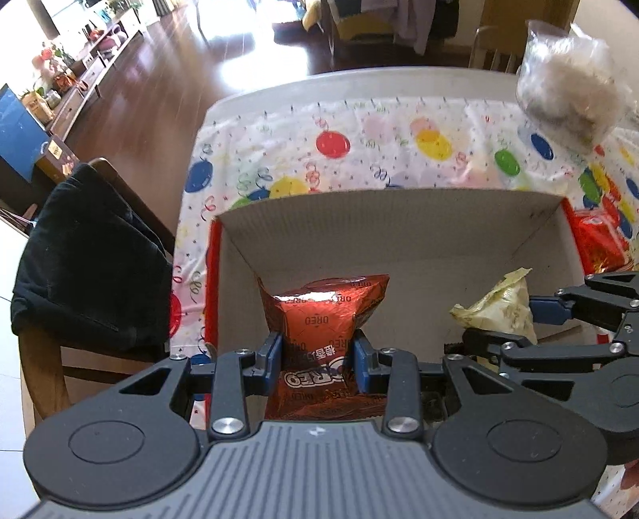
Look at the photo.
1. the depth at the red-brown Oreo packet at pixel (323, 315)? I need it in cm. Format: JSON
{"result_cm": 14.2}
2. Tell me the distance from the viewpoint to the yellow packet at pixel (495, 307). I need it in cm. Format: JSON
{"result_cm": 16.1}
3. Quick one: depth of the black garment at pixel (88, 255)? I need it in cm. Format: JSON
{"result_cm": 37.8}
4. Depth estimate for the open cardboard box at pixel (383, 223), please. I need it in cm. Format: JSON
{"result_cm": 22.1}
